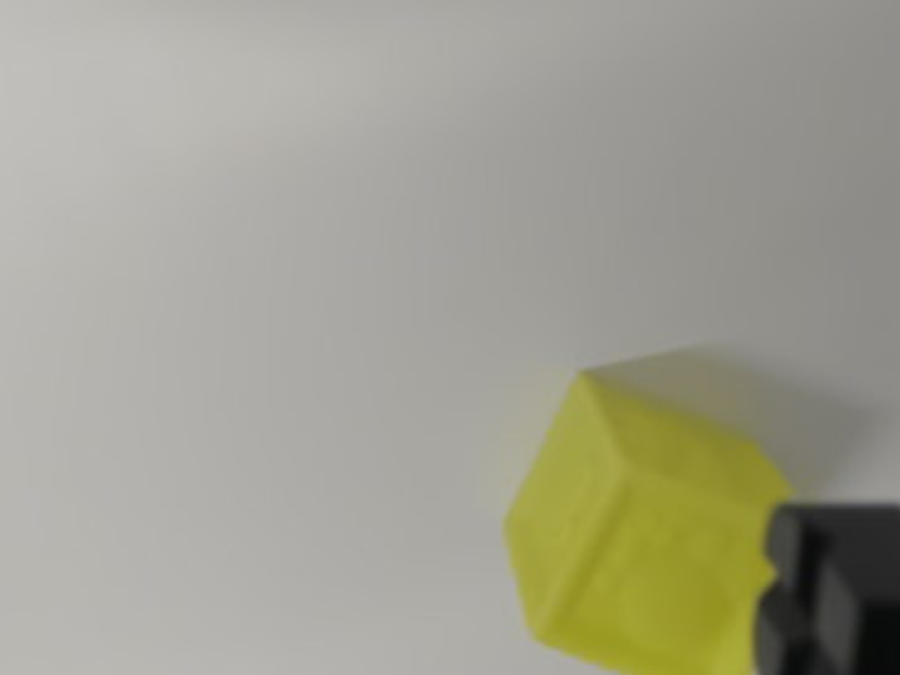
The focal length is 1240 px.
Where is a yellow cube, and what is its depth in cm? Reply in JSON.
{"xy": [639, 514], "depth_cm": 30.0}
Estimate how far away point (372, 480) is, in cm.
36.1
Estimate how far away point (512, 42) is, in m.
0.325
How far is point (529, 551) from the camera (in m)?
0.334
